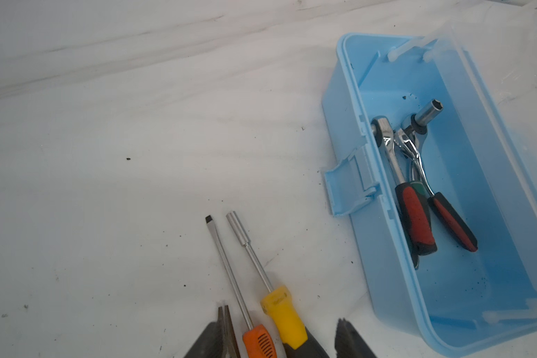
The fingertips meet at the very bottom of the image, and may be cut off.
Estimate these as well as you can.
The arm's lateral step to align the jaws with the open box at (x=372, y=246) is eighty-four millimetres right.
The camera sees the open box at (x=372, y=246) at a depth of two hundred seven millimetres.
